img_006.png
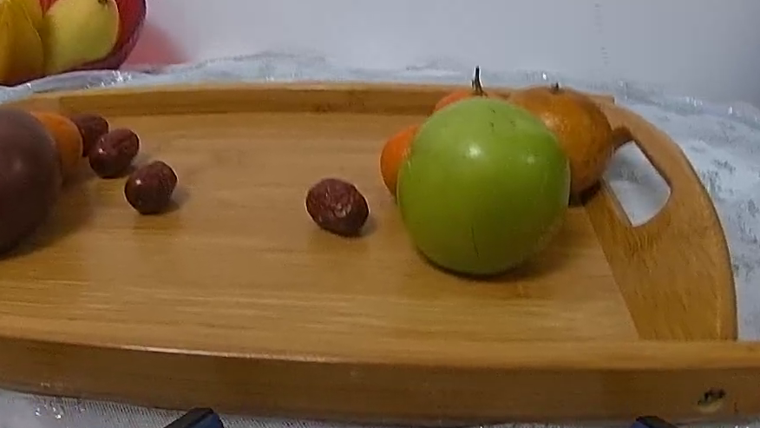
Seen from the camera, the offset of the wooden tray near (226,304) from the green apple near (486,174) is 8.4 cm to the left, 4.0 cm down and 0.7 cm forward.
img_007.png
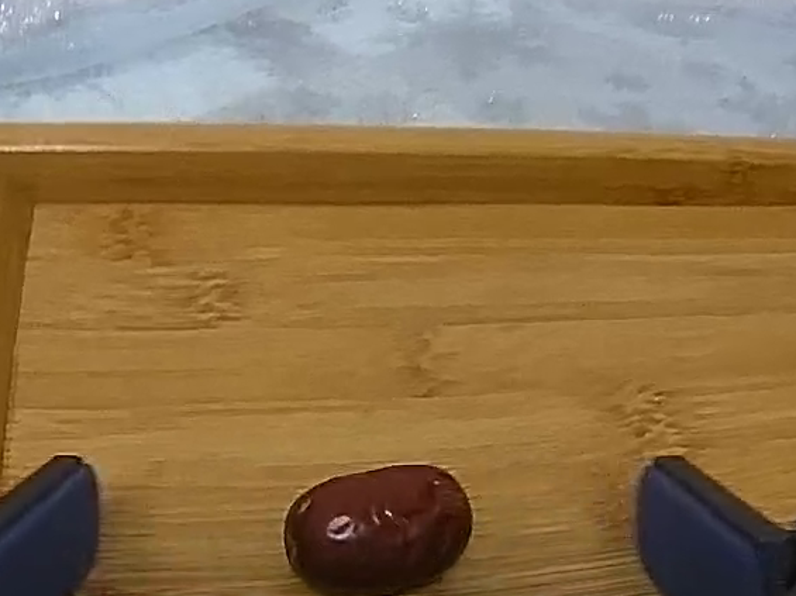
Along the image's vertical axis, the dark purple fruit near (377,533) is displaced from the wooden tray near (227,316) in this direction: down.
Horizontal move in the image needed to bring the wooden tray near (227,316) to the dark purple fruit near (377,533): right.
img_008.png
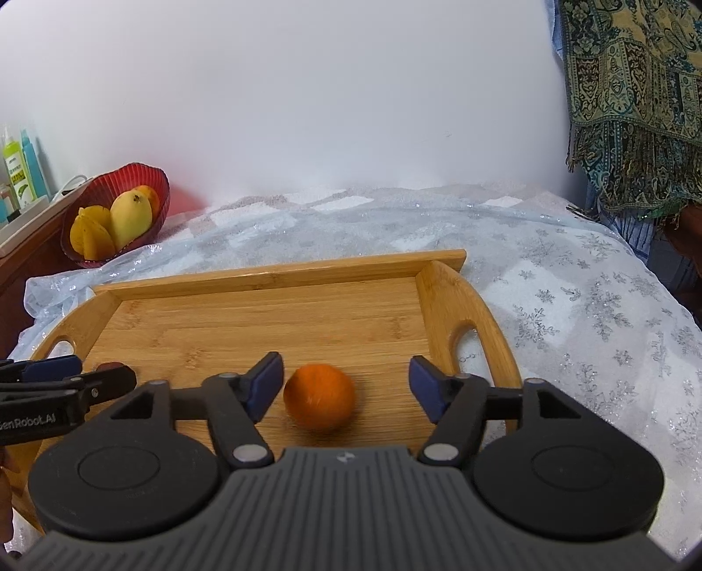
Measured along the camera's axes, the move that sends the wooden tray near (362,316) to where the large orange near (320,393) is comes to 2.3 cm to the left, 3.0 cm down and 8.0 cm back.
